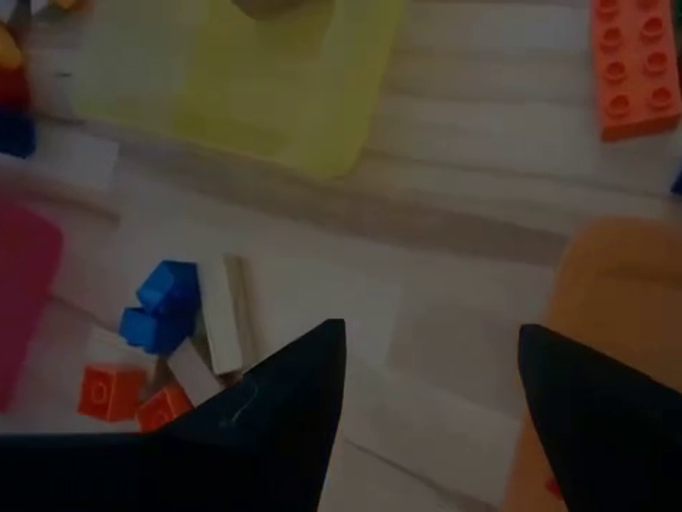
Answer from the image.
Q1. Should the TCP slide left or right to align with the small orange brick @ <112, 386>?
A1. left

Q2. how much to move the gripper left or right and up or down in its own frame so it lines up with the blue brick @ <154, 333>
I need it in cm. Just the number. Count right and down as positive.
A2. -16.1, 8.9

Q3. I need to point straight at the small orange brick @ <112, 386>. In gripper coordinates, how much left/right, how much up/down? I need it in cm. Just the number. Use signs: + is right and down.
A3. -18.9, 12.1

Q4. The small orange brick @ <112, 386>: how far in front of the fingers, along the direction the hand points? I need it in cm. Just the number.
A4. 14.7

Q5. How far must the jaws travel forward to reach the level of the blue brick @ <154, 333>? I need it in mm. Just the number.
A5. 156

